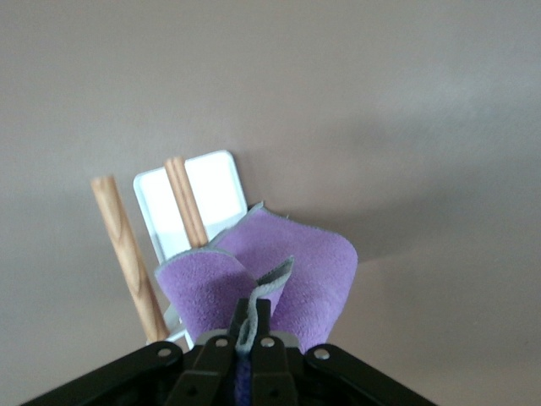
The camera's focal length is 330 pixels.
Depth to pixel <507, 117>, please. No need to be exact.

13 in

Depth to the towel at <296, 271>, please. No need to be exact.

8 in

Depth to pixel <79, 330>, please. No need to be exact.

15 in

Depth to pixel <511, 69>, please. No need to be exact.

12 in

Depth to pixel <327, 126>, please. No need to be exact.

13 in

